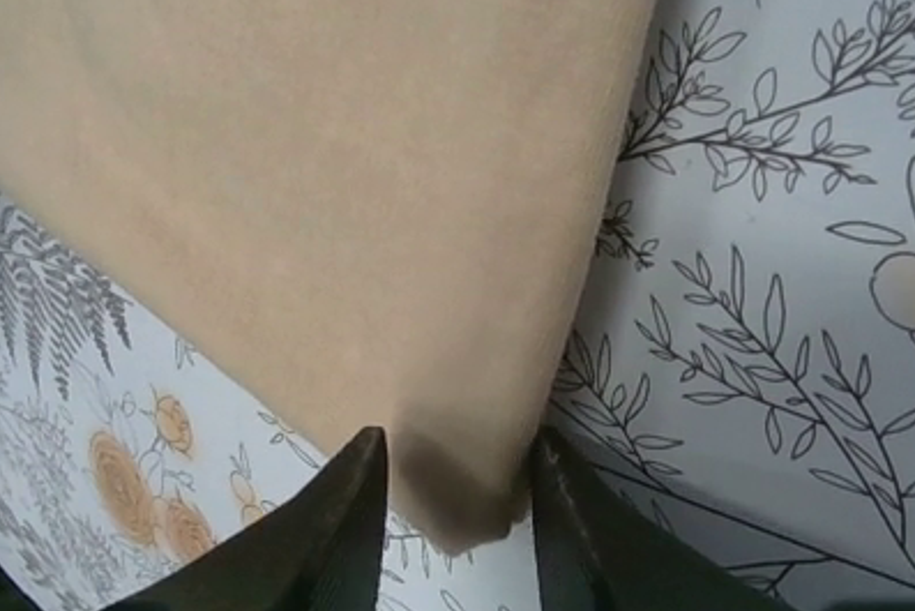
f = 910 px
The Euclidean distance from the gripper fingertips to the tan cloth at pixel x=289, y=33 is 2.9in.
